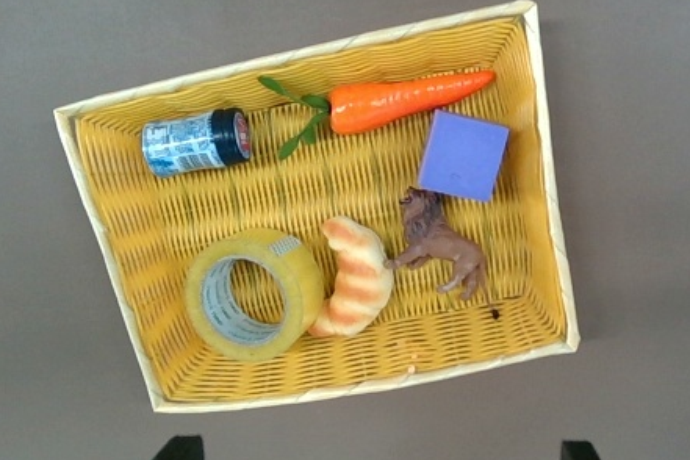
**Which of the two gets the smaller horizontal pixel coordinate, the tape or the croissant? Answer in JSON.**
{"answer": "the tape"}

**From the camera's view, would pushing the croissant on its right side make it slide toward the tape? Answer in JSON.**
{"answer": "yes"}

